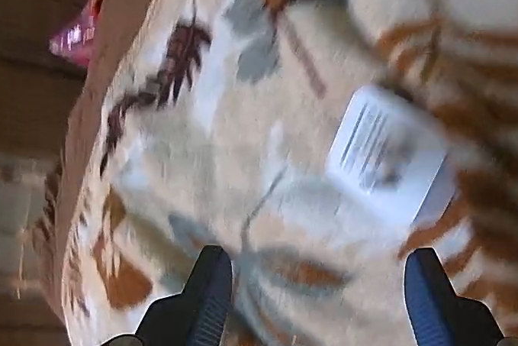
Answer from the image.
Q: With the gripper opened to 4 inches, will the white charger fit between the fingers? (Y/N)
A: Y
Q: How far is the white charger from me, looking through this camera?
A: I'd estimate 6.6 inches.
